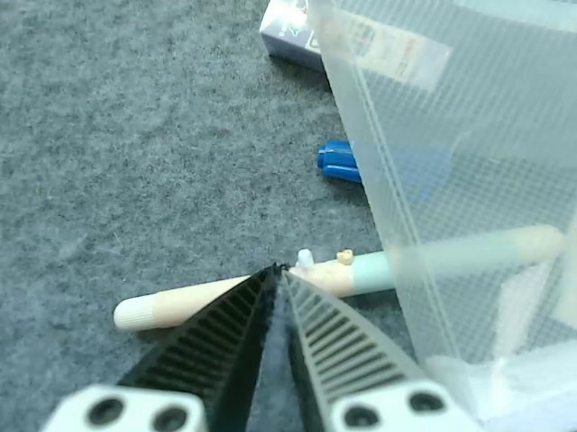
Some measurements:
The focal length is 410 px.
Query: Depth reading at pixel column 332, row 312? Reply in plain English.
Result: The distance from the camera to pixel column 332, row 312 is 10.3 cm.
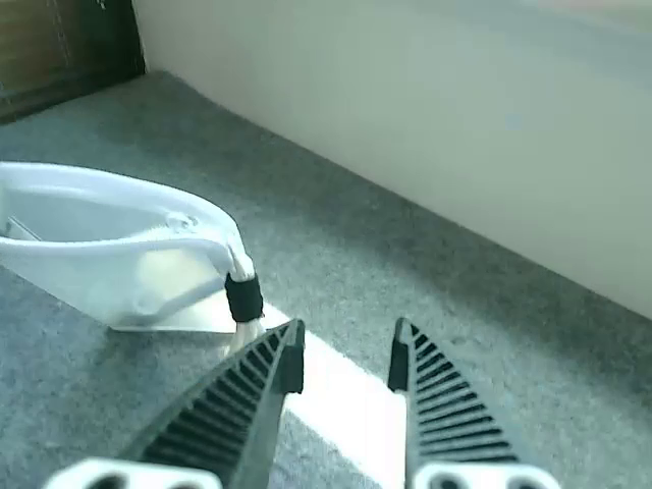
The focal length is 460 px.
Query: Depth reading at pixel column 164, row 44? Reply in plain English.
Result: The distance from the camera to pixel column 164, row 44 is 65.5 cm.
